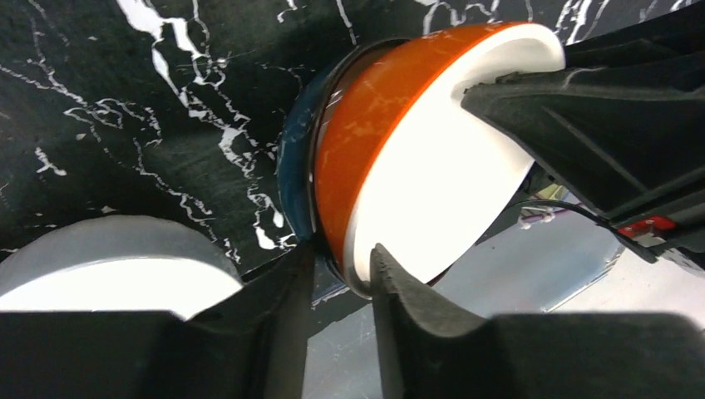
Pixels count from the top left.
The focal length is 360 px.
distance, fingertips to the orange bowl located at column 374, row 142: 55 mm
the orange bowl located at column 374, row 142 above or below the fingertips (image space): above
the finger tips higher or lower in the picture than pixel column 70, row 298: higher
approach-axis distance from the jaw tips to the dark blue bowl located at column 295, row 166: 22 mm
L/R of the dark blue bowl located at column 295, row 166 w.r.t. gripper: left
